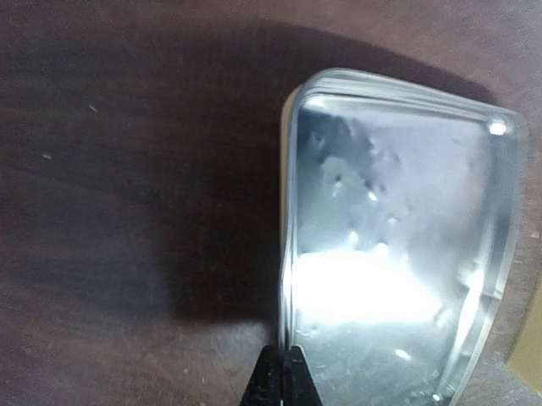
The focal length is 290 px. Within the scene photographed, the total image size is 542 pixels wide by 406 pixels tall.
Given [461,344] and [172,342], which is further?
[461,344]

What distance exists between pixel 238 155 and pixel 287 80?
33 mm

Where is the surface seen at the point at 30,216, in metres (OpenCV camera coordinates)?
(-0.105, 0.002, 0.089)

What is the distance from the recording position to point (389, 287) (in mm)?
117

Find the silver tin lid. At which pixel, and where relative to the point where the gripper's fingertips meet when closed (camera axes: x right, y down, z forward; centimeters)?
[394,245], offset (4.8, -3.9, 2.0)

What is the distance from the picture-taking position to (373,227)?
0.359ft

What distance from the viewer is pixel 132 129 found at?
91 mm

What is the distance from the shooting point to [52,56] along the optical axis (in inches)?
3.03

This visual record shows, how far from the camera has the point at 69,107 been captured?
3.30 inches

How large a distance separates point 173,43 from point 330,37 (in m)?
0.059

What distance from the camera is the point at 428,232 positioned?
11.5 cm

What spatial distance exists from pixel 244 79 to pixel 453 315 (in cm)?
15.4

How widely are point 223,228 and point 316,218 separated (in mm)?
34

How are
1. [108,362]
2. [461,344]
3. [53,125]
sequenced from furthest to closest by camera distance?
[461,344] → [108,362] → [53,125]

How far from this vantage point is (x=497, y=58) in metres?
0.107

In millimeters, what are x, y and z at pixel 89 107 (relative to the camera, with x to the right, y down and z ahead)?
(-71, -39, 86)

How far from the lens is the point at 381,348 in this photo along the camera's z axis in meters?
0.124

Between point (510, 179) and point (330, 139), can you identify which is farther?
point (510, 179)
